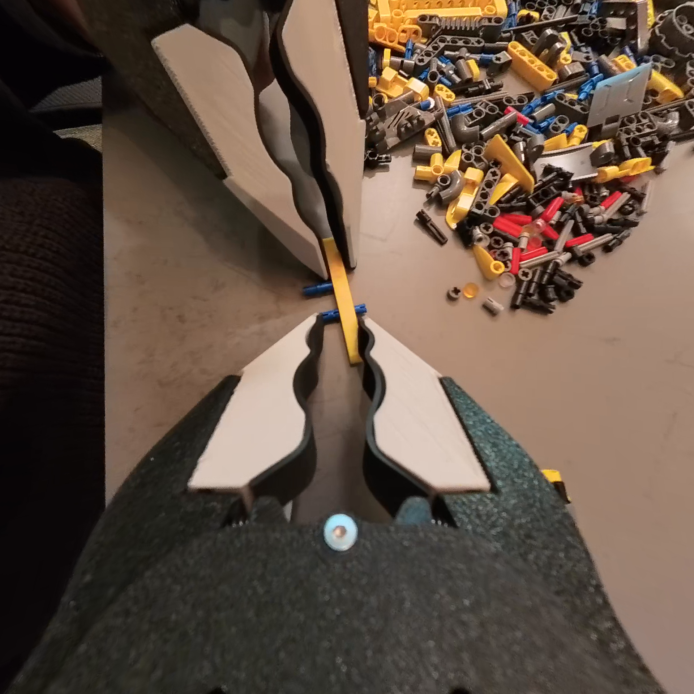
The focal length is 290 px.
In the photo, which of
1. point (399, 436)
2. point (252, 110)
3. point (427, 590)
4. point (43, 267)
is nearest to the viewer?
point (427, 590)

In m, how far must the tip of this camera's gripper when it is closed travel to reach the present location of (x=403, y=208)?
0.079

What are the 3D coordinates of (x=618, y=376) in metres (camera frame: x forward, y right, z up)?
(0.154, 0.143, -0.016)

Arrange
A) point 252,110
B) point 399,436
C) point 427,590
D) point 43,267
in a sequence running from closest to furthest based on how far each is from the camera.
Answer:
1. point 427,590
2. point 399,436
3. point 252,110
4. point 43,267

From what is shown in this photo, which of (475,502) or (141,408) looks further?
(141,408)

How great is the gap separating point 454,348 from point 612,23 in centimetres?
27.1

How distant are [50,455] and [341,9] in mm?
216

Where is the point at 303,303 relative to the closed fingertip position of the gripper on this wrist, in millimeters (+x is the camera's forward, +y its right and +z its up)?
(6, -24, 9)

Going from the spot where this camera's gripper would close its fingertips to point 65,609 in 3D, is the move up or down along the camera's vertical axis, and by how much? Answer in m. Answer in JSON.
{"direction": "down", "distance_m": 0.056}

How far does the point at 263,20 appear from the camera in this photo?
0.374 ft

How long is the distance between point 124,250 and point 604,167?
10.93 inches

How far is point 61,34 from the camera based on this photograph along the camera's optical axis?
0.512ft

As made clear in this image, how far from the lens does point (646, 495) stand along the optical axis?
0.141 m

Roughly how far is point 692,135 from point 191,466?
1.067ft

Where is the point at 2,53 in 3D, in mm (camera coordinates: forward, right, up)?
(168, -199, 169)

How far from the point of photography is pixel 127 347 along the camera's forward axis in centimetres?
15.1

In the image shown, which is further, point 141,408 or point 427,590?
point 141,408

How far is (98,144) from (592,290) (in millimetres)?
361

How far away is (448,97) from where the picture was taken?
19.1 centimetres

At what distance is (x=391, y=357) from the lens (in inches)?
4.10

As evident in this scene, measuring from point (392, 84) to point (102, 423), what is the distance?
26.5 centimetres

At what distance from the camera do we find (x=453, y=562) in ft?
0.158

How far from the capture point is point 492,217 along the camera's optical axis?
0.164m

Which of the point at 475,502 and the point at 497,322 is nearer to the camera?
the point at 475,502

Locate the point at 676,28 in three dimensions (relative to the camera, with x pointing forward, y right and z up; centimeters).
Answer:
(18.7, 21.2, 20.5)

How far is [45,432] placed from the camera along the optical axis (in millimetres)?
129

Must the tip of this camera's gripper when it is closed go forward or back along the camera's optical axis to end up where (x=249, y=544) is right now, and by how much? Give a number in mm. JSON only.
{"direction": "back", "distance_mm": 103}
